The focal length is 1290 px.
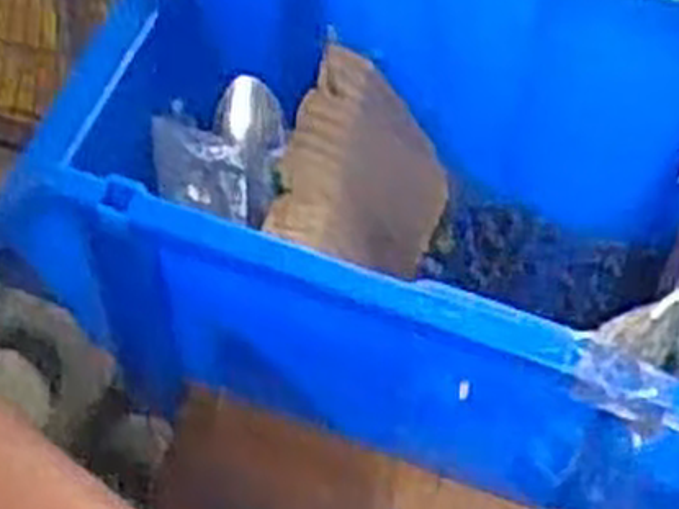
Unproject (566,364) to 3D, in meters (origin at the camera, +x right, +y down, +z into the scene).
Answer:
(0.080, 0.039, 0.452)

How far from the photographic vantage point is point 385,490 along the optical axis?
61.9cm

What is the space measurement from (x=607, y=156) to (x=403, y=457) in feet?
0.59

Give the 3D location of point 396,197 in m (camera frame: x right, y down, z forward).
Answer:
(0.028, -0.027, 0.636)

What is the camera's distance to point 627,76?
59.7 cm

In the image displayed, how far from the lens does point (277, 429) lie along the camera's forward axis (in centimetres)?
62.3

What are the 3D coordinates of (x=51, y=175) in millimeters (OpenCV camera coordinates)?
(-107, -28, 490)

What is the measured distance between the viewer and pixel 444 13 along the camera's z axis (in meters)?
0.61

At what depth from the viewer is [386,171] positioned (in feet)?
2.07

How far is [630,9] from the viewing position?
56.6 cm

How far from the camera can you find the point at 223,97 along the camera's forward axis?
2.266ft

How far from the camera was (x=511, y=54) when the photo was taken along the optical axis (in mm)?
614

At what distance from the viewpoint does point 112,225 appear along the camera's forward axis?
49.1cm

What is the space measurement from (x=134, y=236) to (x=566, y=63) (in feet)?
0.75
